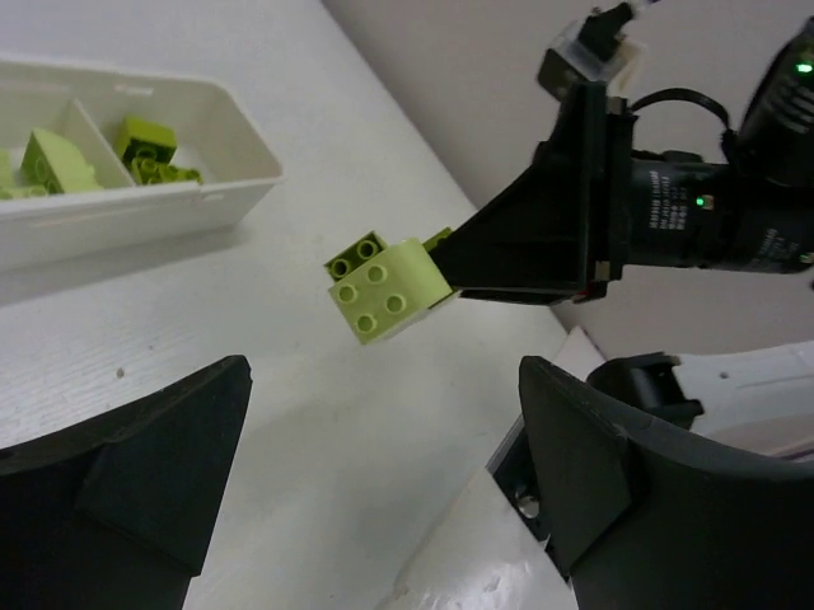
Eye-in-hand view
Prompt: If the picture stays fixed, which way must the frame move to put the white tray @ [80, 102] in the centre, left or right?
Response: Left

Prompt: Before grasping, the arm should get the white tray @ [80, 102] into the image centre. Should the camera yaw right or left?
Response: Left

